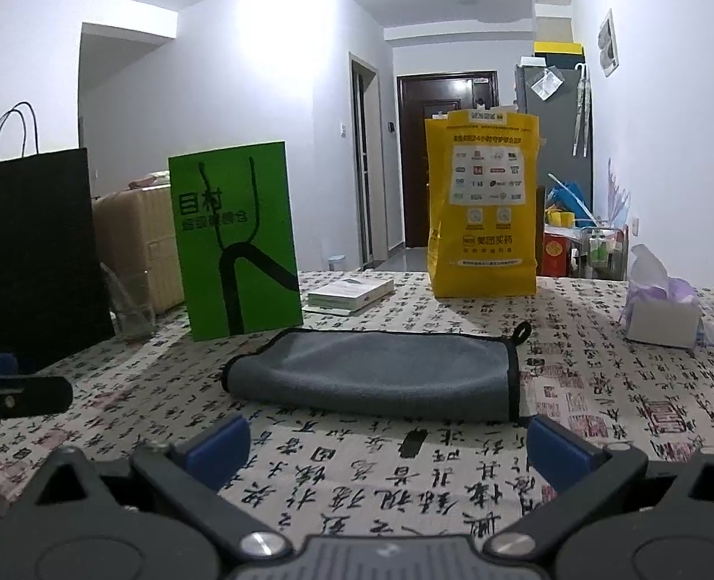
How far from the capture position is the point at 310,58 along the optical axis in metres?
2.84

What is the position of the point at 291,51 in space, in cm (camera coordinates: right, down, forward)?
(-52.8, -182.1, 286.0)

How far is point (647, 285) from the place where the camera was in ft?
1.48

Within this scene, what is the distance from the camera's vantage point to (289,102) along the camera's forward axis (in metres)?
2.96

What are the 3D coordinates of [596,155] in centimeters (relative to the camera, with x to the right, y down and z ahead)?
(165.2, -97.9, 253.8)

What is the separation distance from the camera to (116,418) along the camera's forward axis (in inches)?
15.44

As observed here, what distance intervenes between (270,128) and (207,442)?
3.27 m

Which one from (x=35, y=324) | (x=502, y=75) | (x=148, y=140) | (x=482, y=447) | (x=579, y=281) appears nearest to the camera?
(x=482, y=447)

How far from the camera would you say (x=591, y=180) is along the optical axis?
276.5cm

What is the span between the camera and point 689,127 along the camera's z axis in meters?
0.99

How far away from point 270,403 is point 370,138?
4179 millimetres

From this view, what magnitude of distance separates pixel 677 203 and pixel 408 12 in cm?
382.9

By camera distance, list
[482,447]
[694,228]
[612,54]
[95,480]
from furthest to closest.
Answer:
[612,54] → [694,228] → [482,447] → [95,480]

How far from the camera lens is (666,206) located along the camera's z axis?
50.43 inches

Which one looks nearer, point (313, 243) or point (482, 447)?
point (482, 447)

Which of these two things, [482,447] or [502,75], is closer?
[482,447]

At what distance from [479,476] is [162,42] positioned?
418.6cm

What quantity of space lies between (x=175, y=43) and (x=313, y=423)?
398.4 cm

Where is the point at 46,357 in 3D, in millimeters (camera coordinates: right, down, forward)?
(-494, 95, 534)

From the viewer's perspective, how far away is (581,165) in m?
2.77

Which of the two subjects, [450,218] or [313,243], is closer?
[450,218]

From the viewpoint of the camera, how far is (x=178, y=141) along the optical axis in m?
3.32

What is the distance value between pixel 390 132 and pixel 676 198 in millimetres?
3926
